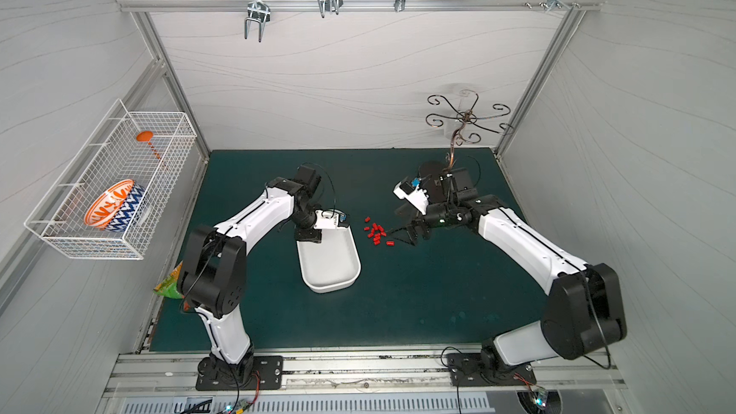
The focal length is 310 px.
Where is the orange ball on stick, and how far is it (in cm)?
(144, 136), 81.3 cm
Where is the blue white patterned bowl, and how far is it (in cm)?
(129, 214), 59.7 cm
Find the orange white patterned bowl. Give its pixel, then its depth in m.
(115, 211), 0.584 m
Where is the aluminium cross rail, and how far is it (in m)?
(125, 1), 0.779 m
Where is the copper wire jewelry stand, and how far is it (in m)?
(467, 120), 0.883 m
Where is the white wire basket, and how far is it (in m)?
(110, 202), 0.662 m
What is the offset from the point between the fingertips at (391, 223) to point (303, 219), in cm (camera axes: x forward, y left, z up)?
-4.9, 22.5, 1.9
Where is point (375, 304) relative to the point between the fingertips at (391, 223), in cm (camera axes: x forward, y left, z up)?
4.2, 3.8, -23.0
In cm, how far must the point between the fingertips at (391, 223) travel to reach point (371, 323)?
27.6
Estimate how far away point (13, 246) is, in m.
0.533
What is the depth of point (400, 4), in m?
0.790
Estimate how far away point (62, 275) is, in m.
0.624
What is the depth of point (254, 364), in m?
0.756
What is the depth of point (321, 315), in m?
0.847
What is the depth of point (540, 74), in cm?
98.9
